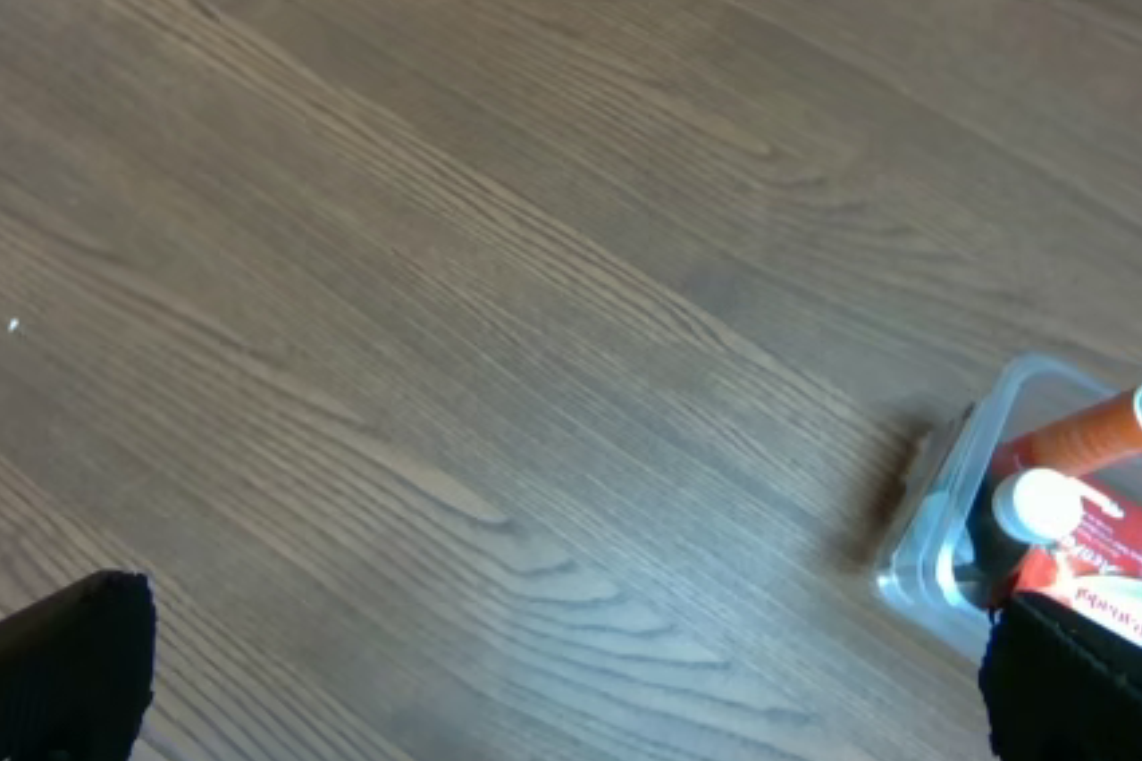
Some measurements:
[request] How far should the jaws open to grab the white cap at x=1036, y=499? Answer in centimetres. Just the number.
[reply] 3.6
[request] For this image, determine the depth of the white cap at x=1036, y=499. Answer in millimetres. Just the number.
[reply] 372
